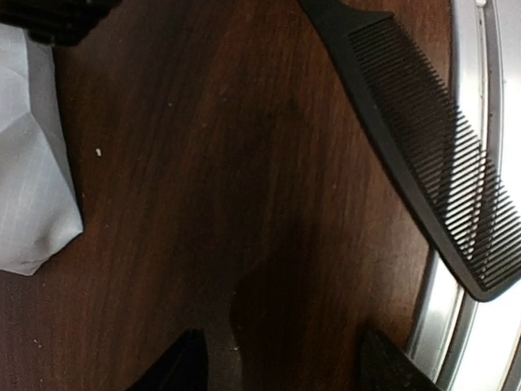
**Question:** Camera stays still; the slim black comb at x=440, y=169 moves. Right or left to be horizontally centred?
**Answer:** Left.

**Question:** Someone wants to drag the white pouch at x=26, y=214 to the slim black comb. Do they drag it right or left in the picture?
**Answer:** Right.

